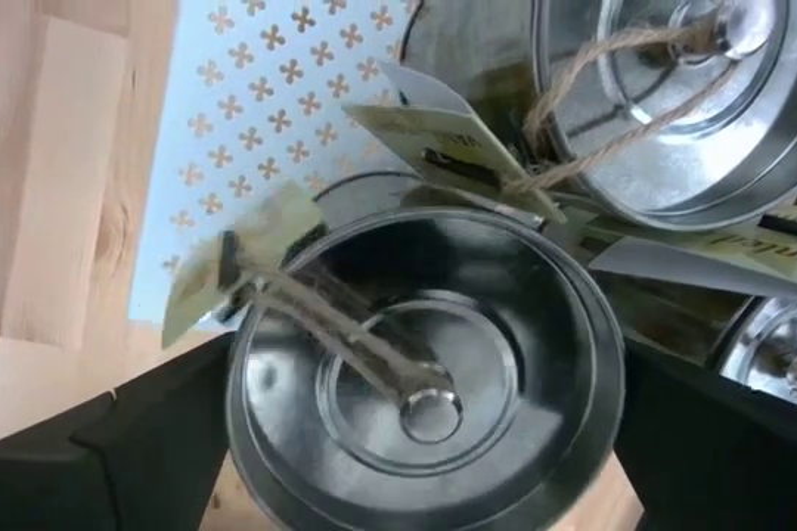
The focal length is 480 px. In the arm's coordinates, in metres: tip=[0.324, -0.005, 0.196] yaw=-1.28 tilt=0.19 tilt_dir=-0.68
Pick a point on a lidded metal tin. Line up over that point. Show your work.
Lidded metal tin: pixel (421, 368)
Going straight down, the gripper lands at: (420, 350)
Offset right in the image ≈ -0.005 m
Offset up in the image ≈ 0.006 m (as if seen from straight overhead; perspective puts the point's pixel below the landing spot)
Image right, in the arm's axes = (cos(yaw), sin(yaw)) = (cos(-1.28), sin(-1.28)) = (0.287, -0.958)
Image up, in the arm's axes = (-sin(yaw), cos(yaw)) = (0.958, 0.287)
Move = offset right * image right + offset up * image up = -0.005 * (0.287, -0.958) + 0.006 * (0.958, 0.287) = (0.004, 0.007) m
Goal = tip + move = (0.324, -0.005) + (0.004, 0.007) = (0.328, 0.002) m
Length of the move = sqrt(0.004^2 + 0.007^2) = 0.008 m
Lined up already (within 0.02 m)? 0.008 < 0.02, so yes
